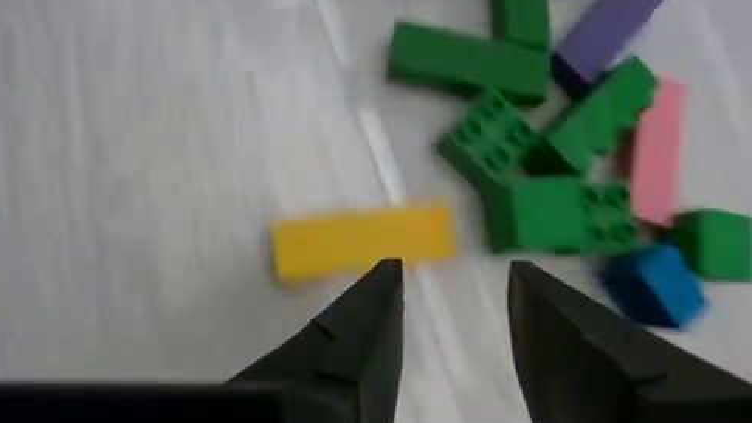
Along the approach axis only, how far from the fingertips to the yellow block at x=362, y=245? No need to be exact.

Roughly 9 cm

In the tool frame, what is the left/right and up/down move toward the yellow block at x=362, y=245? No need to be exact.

Left by 3 cm, down by 3 cm

